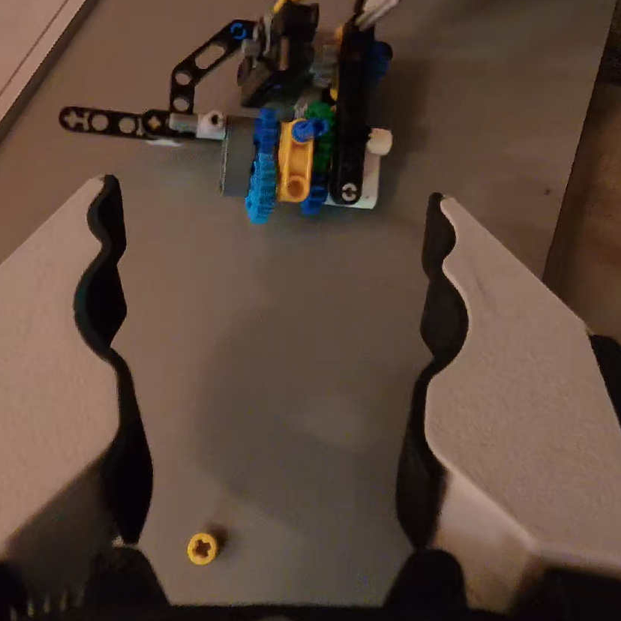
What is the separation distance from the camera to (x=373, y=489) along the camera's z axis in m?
0.172

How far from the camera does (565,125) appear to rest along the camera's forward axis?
20.2cm

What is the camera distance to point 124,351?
0.185 metres

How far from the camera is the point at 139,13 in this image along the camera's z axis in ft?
0.734

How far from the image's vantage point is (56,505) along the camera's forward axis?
2.65 inches

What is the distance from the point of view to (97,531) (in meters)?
0.072

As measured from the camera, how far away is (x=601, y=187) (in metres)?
0.245

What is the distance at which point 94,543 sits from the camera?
72 millimetres

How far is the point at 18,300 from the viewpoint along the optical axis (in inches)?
3.68
